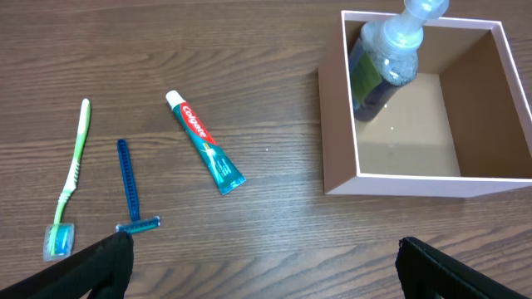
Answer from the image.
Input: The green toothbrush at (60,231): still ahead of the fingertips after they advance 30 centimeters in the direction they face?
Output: no
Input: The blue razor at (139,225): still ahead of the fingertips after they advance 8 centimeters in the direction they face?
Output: yes
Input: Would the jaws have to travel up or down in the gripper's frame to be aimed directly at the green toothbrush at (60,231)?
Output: down
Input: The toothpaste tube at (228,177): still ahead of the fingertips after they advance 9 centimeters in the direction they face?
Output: yes
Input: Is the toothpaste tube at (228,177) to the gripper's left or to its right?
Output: left
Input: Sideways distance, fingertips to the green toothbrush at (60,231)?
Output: left by 8.6 inches
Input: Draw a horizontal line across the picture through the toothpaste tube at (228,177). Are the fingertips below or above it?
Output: below
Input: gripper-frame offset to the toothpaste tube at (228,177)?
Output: left by 1.8 inches, then down by 3.7 inches, then forward by 7.8 inches
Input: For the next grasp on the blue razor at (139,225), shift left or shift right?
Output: left
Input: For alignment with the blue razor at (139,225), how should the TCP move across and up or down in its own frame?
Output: left by 5.6 inches, then down by 5.3 inches
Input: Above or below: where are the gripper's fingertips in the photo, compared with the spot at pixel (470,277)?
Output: above
